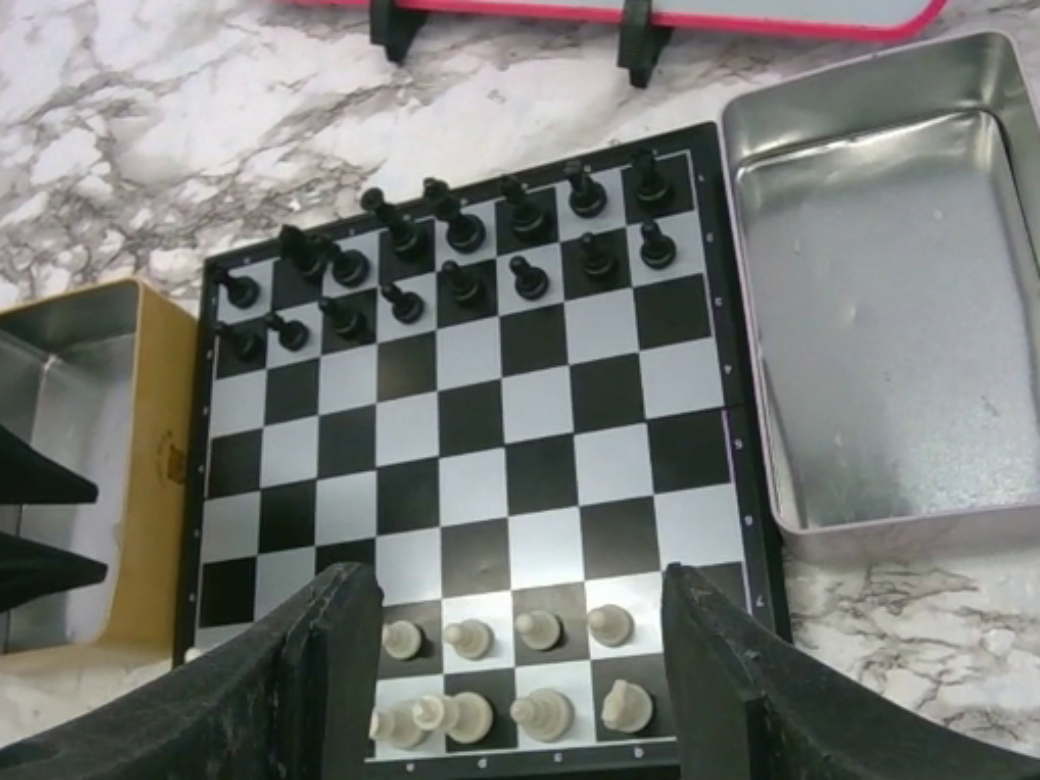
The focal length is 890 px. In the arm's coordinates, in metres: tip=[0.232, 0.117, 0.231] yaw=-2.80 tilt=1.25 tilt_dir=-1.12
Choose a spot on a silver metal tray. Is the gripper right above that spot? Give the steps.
Silver metal tray: pixel (942, 433)
Spot straight below the gripper: (720, 707)
Gap right in the image ≈ 0.094 m
Gap up in the image ≈ 0.098 m
Image right, in the arm's axes = (cos(yaw), sin(yaw)) = (cos(-2.80), sin(-2.80)) = (-0.942, -0.335)
Image up, in the arm's axes = (-sin(yaw), cos(yaw)) = (0.335, -0.942)
Move = gap right × image right + gap up × image up = 0.094 × (-0.942, -0.335) + 0.098 × (0.335, -0.942) = (-0.056, -0.124) m
Goal = tip + move = (0.232, 0.117) + (-0.056, -0.124) = (0.176, -0.007) m
Length of the move = √((-0.056)² + (-0.124)²) = 0.136 m
Lined up (within 0.02 m)? 0.136 ≥ 0.02, so no
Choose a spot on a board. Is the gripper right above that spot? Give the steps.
Board: pixel (503, 450)
Spot straight below the gripper: (720, 707)
Gap right in the image ≈ -0.083 m
Gap up in the image ≈ 0.110 m
Image right, in the arm's axes = (cos(yaw), sin(yaw)) = (cos(-2.80), sin(-2.80)) = (-0.942, -0.335)
Image up, in the arm's axes = (-sin(yaw), cos(yaw)) = (0.335, -0.942)
Move = gap right × image right + gap up × image up = -0.083 × (-0.942, -0.335) + 0.110 × (0.335, -0.942) = (0.115, -0.076) m
Goal = tip + move = (0.232, 0.117) + (0.115, -0.076) = (0.347, 0.041) m
Length of the move = √(0.115² + (-0.076)²) = 0.138 m
Lined up (within 0.02 m)? 0.138 ≥ 0.02, so no
